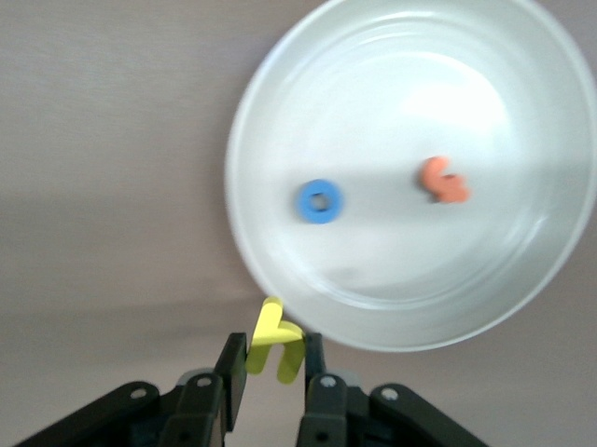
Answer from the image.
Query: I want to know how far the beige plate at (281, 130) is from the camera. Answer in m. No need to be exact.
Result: From where the picture was taken, the beige plate at (281, 130) is about 0.19 metres away.
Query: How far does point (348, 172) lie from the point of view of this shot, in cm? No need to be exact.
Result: Relative to the camera, point (348, 172) sits at a depth of 21 centimetres.
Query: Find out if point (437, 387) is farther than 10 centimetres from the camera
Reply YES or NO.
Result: YES
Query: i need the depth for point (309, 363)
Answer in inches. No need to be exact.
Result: From the viewpoint of this photo, point (309, 363) is 5 inches away.
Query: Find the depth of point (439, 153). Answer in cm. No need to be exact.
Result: In this image, the depth of point (439, 153) is roughly 21 centimetres.
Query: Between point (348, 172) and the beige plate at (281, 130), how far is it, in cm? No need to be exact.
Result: The distance separating the beige plate at (281, 130) and point (348, 172) is roughly 4 centimetres.
